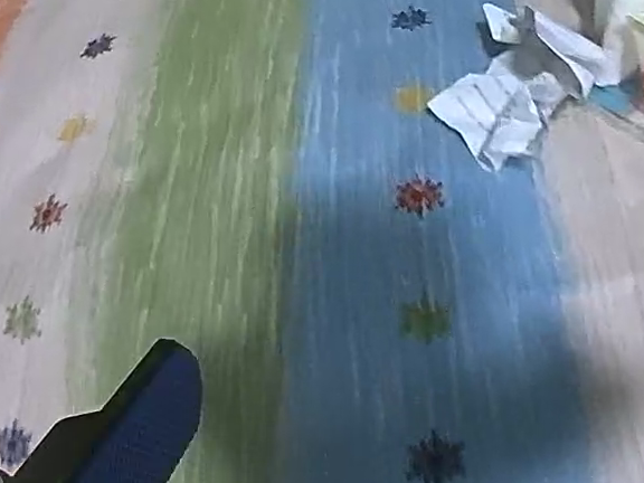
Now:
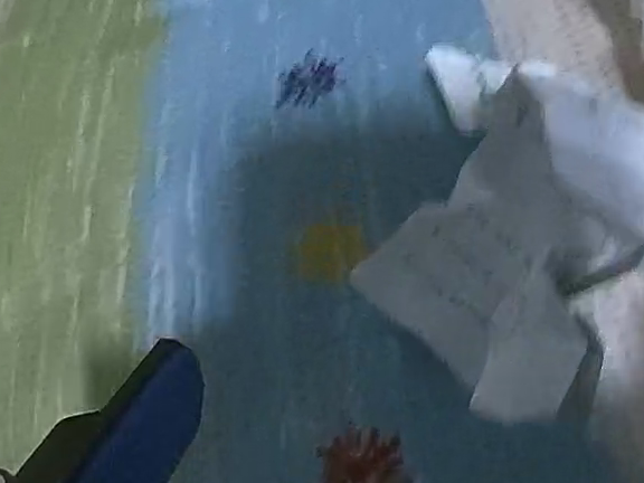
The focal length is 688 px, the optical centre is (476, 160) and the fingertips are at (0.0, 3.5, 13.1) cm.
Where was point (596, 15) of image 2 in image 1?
[574, 6]
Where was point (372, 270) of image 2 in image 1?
[437, 102]
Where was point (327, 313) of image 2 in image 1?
[409, 124]
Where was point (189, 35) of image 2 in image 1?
out of view
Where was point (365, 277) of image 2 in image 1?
[433, 105]
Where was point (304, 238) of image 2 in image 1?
[401, 91]
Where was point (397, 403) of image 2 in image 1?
[442, 165]
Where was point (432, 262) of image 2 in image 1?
[469, 99]
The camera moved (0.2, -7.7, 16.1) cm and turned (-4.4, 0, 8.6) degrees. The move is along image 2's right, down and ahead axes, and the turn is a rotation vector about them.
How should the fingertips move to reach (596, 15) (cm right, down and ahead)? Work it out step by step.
Match in image 1: (574, 6)
Lens distortion: small
Corrected for the turn = (574, 6) rotated by (4.4, 0, -8.6) degrees = (547, -64)
Disparity in y = -64 - 15 = -79 px
Pixels from centre = -64 - 160 = -224 px
Depth = (focal length * move down - pixels from centre * move ahead) / disparity = (688 * (-7.7) - (-224) * 16.1) / (-79) = (-5297.6 - (-3606.4)) / (-79) = -1691.2 / (-79) = 21.4 cm
Right of the camera ~ 3.8 cm
Down from the camera ~ -4.7 cm
Offset = (right, down, depth) - fingertips = (3.8, -4.7, 21.4) - (0.0, 3.5, 13.1) = (3.8, -8.2, 8.3) cm
Between the fingers? no
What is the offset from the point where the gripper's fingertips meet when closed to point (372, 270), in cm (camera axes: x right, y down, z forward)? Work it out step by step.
Match in image 1: (437, 102)
Lens distortion: small
Corrected for the turn = (437, 102) rotated by (4.4, 0, -8.6) degrees = (424, 55)
Disparity in y = 55 - 270 = -215 px
Pixels from centre = 55 - 160 = -105 px
Depth = (focal length * move down - pixels from centre * move ahead) / disparity = (688 * (-7.7) - (-105) * 16.1) / (-215) = (-5297.6 - (-1690.5)) / (-215) = -3607.1 / (-215) = 16.8 cm
Right of the camera = (x - centre x) * depth / focal length = (372 - 476) * 16.8 / 688 = -2.5 cm
Down from the camera = (y - centre y) * depth / focal length = (270 - 160) * 16.8 / 688 = 2.7 cm
Offset = (right, down, depth) - fingertips = (-2.5, 2.7, 16.8) - (0.0, 3.5, 13.1) = (-2.5, -0.8, 3.7) cm
Between the fingers? no
